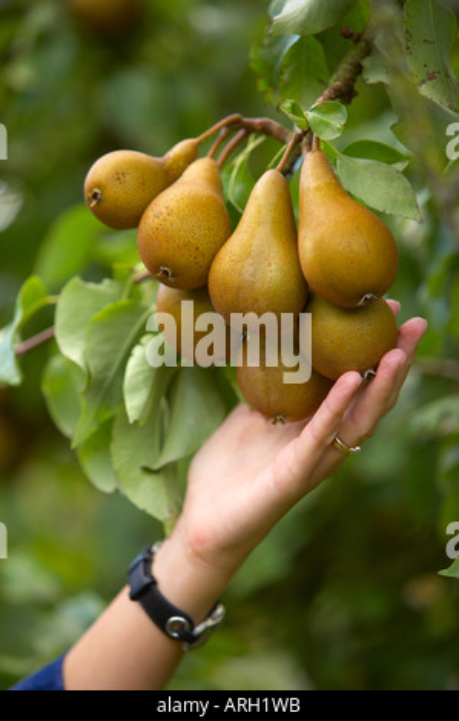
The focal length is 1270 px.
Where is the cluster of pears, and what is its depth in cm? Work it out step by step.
Location: (260, 263)
Edges: (100, 158), (389, 348)
Apparent size = √((389 − 100)² + (348 − 158)²) = 346 px
Physical size ≈ 18.5 cm
Distance = focal length × physical size ÷ apparent size = 1270 × 18.5 ÷ 346 = 67.9 cm
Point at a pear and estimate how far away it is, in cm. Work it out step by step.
Location: (261, 256)
Edges: (249, 325), (278, 171)
Apparent size = √((278 − 249)² + (325 − 171)²) = 157 px
Physical size ≈ 8.4 cm
Distance = focal length × physical size ÷ apparent size = 1270 × 8.4 ÷ 157 = 67.9 cm
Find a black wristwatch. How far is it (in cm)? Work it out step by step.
Location: (166, 608)
Edges: (129, 566), (203, 641)
Apparent size = √((203 − 129)² + (641 − 566)²) = 105 px
Physical size ≈ 6.9 cm
Distance = focal length × physical size ÷ apparent size = 1270 × 6.9 ÷ 105 = 83.5 cm
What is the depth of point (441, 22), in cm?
69.8
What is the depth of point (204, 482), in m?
0.829
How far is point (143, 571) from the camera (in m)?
0.858
